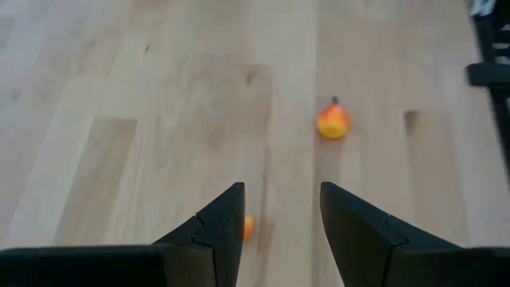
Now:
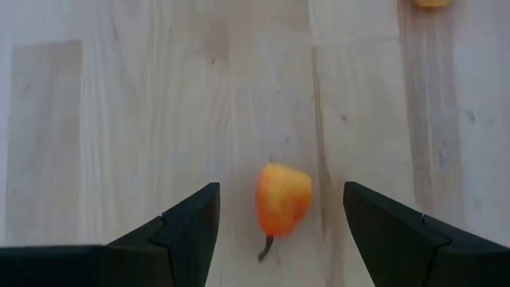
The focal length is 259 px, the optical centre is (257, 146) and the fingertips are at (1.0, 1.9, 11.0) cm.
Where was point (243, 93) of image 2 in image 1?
[224, 169]
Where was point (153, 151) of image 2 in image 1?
[165, 197]
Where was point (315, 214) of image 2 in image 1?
[254, 241]
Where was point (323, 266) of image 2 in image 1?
[253, 274]
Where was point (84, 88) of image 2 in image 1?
[131, 150]
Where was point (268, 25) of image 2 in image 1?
[244, 133]
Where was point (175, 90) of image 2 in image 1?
[186, 162]
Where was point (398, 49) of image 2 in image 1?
[311, 155]
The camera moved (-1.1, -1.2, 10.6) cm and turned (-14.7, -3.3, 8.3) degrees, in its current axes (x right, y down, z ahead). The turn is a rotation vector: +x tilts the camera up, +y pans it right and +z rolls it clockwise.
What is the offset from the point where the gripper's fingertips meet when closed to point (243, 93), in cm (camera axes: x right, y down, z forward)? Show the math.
Same point in image 1: (224, 169)
Lens distortion: small, but there's too little parallax to triangulate reliably
Depth by eye ≈ 14.2 cm
Right of the camera = (x - centre x) * depth / focal length = (243 - 257) * 14.2 / 259 = -0.8 cm
Down from the camera = (y - centre y) * depth / focal length = (93 - 146) * 14.2 / 259 = -2.9 cm
Offset = (right, down, depth) - fingertips = (-0.8, -2.9, 14.2) - (1.0, 1.9, 11.0) = (-1.8, -4.8, 3.2) cm
Between the fingers? no
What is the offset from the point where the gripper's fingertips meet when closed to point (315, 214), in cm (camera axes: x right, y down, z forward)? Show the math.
Same point in image 1: (254, 241)
Lens distortion: small
Without the rotation = (254, 241) rotated by (14.7, 3.3, -8.3) degrees = (277, 169)
Disparity in y = 169 - 214 = -45 px
Pixels from centre = 169 - 146 = 23 px
Depth = (focal length * move down - pixels from centre * move ahead) / disparity = (259 * (-1.2) - 23 * 10.6) / (-45) = (-310.8 - 243.8) / (-45) = -554.6 / (-45) = 12.3 cm
Right of the camera = (x - centre x) * depth / focal length = (315 - 257) * 12.3 / 259 = 2.8 cm
Down from the camera = (y - centre y) * depth / focal length = (214 - 146) * 12.3 / 259 = 3.2 cm
Offset = (right, down, depth) - fingertips = (2.8, 3.2, 12.3) - (1.0, 1.9, 11.0) = (1.8, 1.3, 1.3) cm
Between the fingers? maybe
